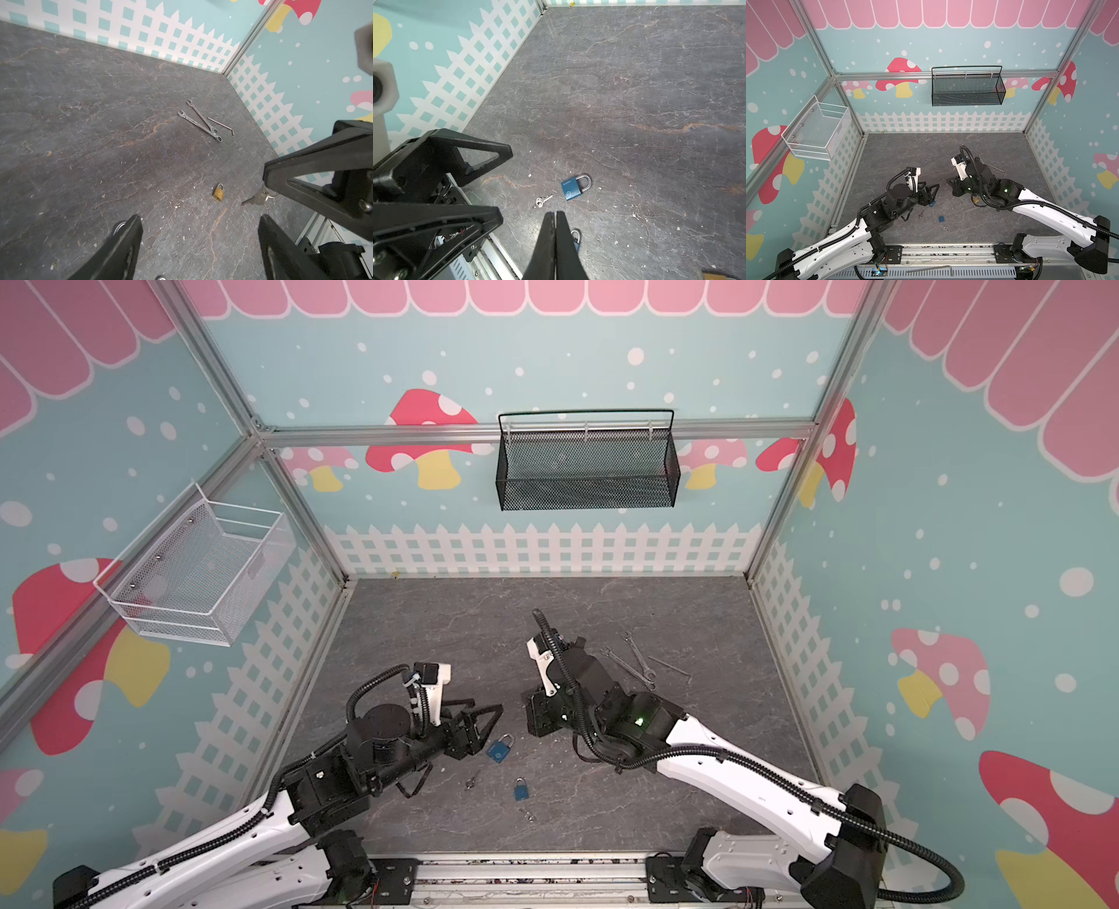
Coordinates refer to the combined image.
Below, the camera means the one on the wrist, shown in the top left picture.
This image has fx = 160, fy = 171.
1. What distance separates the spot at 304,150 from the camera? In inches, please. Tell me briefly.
4.5 inches or so.
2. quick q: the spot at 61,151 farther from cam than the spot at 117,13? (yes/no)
no
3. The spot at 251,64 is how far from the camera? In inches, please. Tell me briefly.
Maybe 29.7 inches.
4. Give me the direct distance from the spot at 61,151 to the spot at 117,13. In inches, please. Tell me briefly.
Approximately 16.4 inches.
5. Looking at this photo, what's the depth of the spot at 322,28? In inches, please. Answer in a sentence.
The camera is 20.3 inches from the spot at 322,28.
